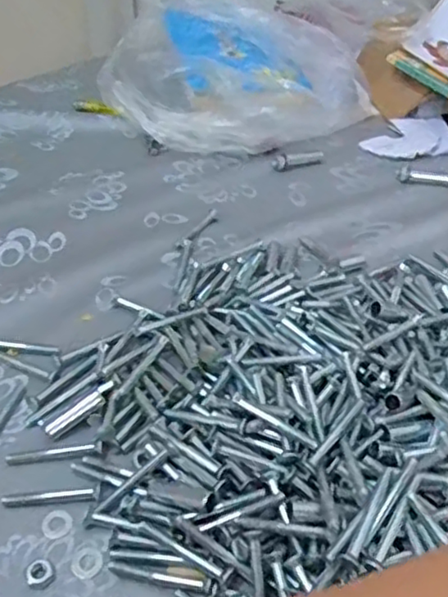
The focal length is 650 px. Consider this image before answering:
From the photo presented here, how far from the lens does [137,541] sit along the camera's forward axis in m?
0.36

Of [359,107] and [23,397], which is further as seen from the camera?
[359,107]

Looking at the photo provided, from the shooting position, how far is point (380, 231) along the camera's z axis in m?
0.57

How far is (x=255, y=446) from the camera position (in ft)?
1.27

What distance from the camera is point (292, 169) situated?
25.57 inches

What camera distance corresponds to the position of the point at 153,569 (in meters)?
0.35

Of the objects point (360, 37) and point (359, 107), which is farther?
point (360, 37)

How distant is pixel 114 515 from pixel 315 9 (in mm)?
630

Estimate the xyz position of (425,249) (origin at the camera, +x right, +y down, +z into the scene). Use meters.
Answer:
(0.172, -0.043, 0.552)

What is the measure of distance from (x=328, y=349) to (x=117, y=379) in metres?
0.14

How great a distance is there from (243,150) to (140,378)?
325mm

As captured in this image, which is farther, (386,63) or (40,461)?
(386,63)

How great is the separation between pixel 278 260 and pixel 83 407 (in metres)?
0.20

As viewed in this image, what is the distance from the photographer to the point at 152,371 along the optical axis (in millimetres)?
437

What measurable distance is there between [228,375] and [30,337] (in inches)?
5.82

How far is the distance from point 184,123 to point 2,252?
9.49 inches

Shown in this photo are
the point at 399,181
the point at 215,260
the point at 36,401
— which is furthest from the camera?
the point at 399,181

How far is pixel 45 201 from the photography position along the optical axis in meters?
0.59

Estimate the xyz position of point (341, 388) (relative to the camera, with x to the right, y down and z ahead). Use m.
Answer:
(0.075, 0.057, 0.418)

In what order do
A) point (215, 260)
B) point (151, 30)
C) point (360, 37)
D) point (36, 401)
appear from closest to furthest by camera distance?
point (36, 401) → point (215, 260) → point (151, 30) → point (360, 37)

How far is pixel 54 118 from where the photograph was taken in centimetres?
69.4

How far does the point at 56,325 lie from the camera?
1.568 ft

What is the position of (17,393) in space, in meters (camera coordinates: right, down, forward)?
(-0.135, 0.062, 0.432)
